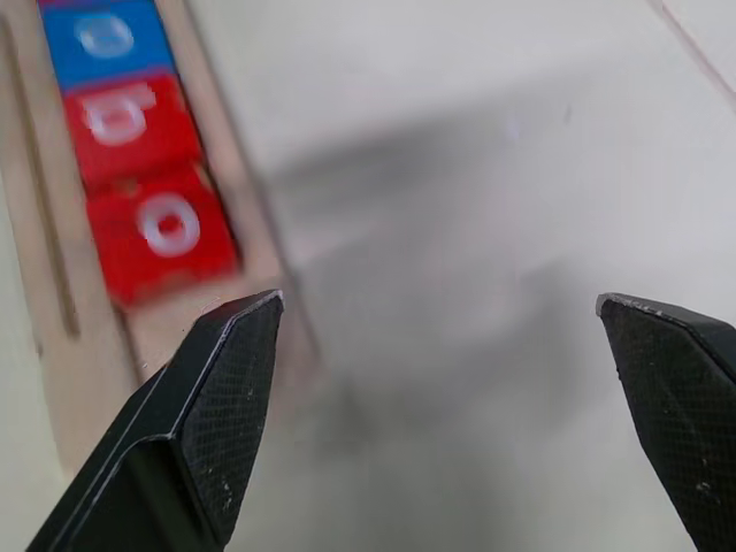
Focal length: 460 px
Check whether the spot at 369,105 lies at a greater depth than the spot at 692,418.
yes
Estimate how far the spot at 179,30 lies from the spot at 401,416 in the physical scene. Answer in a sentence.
The vector from the spot at 401,416 to the spot at 179,30 has a length of 14.4 centimetres.
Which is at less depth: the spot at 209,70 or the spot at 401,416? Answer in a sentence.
Depth-wise, of the spot at 209,70 and the spot at 401,416, the nearer is the spot at 401,416.
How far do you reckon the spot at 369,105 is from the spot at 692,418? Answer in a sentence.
The direct distance between the spot at 369,105 and the spot at 692,418 works out to 12.9 centimetres.
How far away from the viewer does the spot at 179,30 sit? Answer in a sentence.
The spot at 179,30 appears at a camera distance of 15.1 centimetres.
